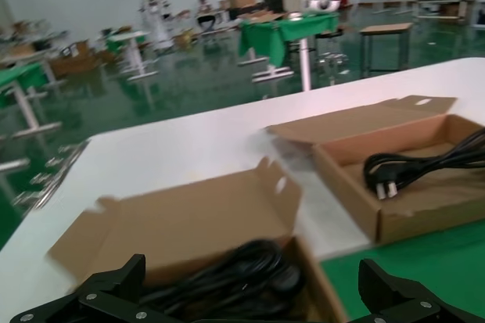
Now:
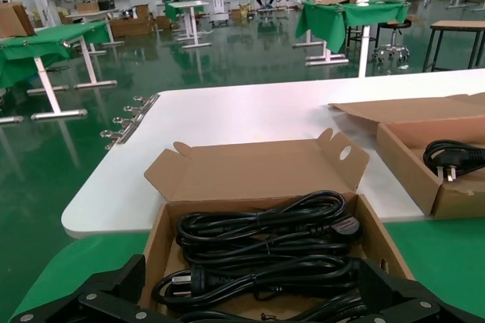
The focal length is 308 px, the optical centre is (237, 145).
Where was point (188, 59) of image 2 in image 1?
[136, 90]
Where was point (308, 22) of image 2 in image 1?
[249, 40]
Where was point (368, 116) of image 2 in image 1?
[303, 138]
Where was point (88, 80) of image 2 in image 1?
[28, 127]
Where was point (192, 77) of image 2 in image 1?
[142, 107]
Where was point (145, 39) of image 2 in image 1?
[89, 75]
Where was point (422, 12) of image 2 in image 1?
[351, 19]
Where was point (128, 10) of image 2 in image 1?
[66, 48]
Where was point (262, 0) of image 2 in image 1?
[203, 24]
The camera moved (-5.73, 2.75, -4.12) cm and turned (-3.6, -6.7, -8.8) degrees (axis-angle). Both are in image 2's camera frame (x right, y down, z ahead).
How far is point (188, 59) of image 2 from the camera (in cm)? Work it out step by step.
Same point in image 1: (136, 90)
Lens distortion: small
Without the rotation = (136, 90) rotated by (3.6, 6.7, 8.8) degrees = (184, 60)
Shift in x = 184 − 188 = -4 px, too small to triangulate
Depth by eye ≈ 425.1 cm
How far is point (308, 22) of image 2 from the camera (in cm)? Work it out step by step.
Same point in image 1: (249, 40)
Lens distortion: small
Without the rotation = (249, 40) rotated by (3.6, 6.7, 8.8) degrees = (304, 22)
Shift in x = 304 − 308 = -4 px, too small to triangulate
Depth by eye ≈ 303.8 cm
